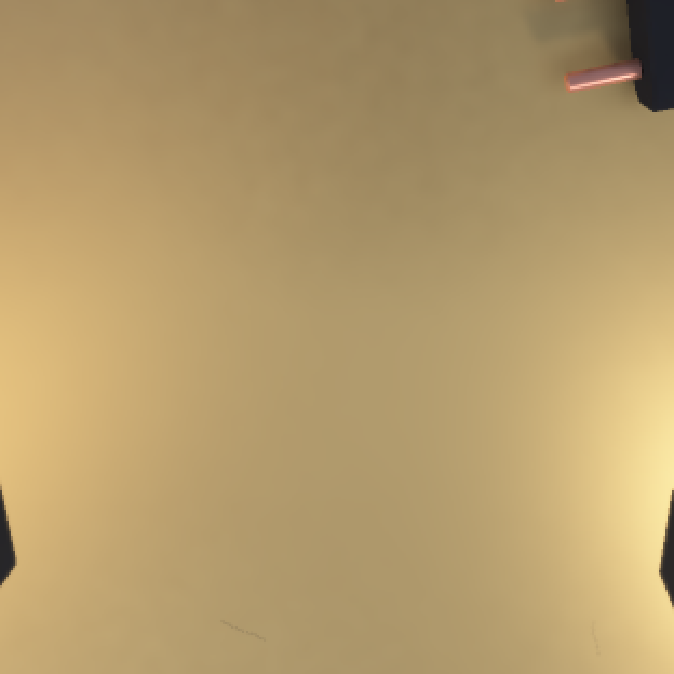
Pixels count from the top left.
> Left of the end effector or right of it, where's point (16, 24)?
From what I can see, left.
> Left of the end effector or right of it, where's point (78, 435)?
From what I can see, left.
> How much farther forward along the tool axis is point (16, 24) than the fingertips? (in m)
0.102 m ahead.
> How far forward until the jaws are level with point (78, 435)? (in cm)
About 10.8 cm along the axis.
